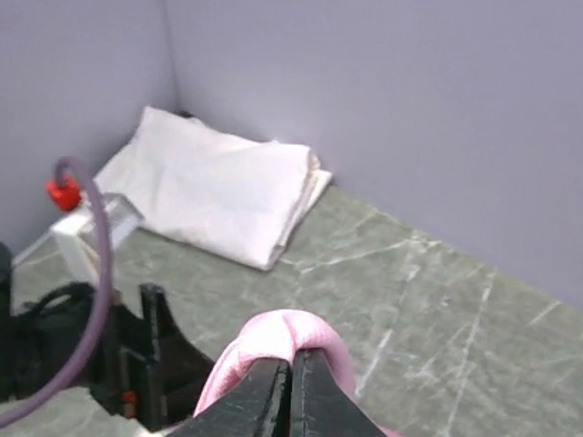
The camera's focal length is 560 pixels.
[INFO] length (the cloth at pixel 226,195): 30 cm
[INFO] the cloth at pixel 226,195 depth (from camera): 80 cm
